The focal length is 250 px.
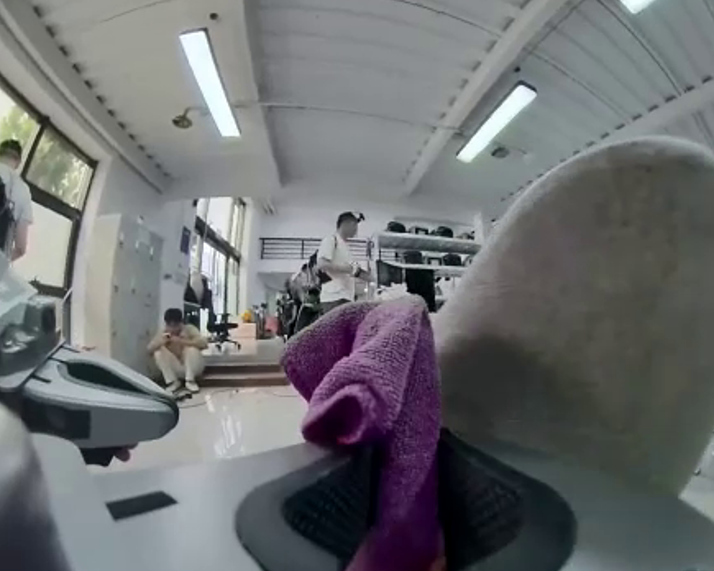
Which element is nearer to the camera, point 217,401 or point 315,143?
point 217,401

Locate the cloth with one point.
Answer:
(378,419)

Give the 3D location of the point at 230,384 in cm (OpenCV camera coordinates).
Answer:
(-152.4, 112.1, 273.2)

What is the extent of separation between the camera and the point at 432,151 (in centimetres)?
280.4

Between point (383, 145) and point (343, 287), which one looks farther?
point (383, 145)

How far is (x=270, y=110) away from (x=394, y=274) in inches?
89.24

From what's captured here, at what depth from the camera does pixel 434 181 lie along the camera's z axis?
12.167ft

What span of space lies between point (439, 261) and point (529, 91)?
7.940 ft

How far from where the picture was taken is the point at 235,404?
7.040 ft

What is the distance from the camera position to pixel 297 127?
275.1cm

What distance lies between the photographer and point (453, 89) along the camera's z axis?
78.28 inches

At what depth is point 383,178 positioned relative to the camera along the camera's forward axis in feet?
12.424

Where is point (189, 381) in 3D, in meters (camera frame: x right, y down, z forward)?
(-1.950, 1.029, 2.552)

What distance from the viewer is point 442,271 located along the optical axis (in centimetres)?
339.4

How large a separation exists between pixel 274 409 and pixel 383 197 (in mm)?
3398

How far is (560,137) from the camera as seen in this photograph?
217.5cm

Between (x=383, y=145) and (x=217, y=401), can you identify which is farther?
(x=383, y=145)

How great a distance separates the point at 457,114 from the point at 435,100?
27.2 cm
